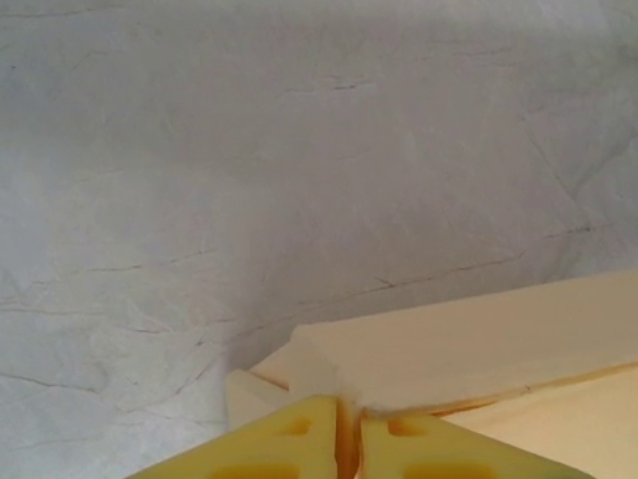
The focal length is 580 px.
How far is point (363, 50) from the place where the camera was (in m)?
0.224

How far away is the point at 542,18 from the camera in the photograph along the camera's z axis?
0.795ft

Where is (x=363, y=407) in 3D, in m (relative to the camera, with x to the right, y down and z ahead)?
(0.007, 0.024, 0.085)

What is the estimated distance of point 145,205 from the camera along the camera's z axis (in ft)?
0.681

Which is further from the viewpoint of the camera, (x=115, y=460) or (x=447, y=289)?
(x=447, y=289)

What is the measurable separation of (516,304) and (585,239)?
14.7 centimetres

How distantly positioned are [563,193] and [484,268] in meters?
0.051

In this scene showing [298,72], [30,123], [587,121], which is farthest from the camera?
[587,121]

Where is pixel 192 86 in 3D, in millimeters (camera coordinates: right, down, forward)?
(-46, -56, 209)

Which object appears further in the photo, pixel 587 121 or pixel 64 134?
pixel 587 121

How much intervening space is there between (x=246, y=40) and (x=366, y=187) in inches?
2.82

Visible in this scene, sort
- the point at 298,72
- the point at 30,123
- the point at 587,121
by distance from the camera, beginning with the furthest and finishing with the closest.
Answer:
the point at 587,121 > the point at 298,72 > the point at 30,123

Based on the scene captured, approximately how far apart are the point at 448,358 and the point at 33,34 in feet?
0.580

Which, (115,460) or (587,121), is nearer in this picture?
(115,460)

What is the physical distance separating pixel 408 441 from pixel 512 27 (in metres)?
0.214

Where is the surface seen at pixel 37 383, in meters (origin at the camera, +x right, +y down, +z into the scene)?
(-0.095, 0.049, 0.202)

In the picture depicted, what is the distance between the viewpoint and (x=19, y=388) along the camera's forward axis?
20.1 cm

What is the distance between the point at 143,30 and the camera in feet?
0.670

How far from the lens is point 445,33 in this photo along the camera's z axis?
23.2cm

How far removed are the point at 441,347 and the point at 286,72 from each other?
0.142 m

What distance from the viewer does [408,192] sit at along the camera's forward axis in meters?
0.231

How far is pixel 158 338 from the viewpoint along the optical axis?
21.1 cm

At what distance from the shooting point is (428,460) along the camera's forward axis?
0.233 feet
